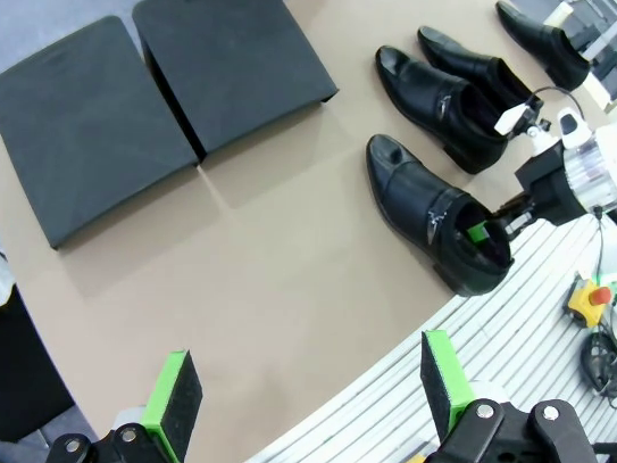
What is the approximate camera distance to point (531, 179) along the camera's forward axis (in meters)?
0.406

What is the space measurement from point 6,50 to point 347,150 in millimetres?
1972

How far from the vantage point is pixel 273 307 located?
0.519 metres

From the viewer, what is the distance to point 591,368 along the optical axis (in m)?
0.706

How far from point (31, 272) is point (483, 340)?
0.754 metres

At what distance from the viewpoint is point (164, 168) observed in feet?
1.565

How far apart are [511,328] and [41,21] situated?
2.344m

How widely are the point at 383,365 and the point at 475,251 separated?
0.872 ft

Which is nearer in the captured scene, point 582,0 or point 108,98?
point 108,98

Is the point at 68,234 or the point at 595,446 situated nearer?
the point at 68,234

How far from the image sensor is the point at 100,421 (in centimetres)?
42.9

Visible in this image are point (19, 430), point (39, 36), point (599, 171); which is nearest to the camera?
point (599, 171)

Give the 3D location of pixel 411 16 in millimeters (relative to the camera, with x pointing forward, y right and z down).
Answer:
(745, 210, -437)

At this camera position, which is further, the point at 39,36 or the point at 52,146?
the point at 39,36

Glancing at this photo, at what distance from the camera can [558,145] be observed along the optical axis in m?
0.372

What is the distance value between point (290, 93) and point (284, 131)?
69 mm

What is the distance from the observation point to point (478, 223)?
0.519 m

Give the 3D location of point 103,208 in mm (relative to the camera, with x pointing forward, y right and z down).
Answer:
(449, -243, -27)

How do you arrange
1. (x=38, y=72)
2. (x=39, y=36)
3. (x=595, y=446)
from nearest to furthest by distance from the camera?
(x=38, y=72) → (x=595, y=446) → (x=39, y=36)

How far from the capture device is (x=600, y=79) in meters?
2.065

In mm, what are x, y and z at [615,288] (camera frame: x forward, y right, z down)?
(749, 697, 127)

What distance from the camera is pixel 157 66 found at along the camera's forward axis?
0.496m

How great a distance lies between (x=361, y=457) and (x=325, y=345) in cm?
25.0
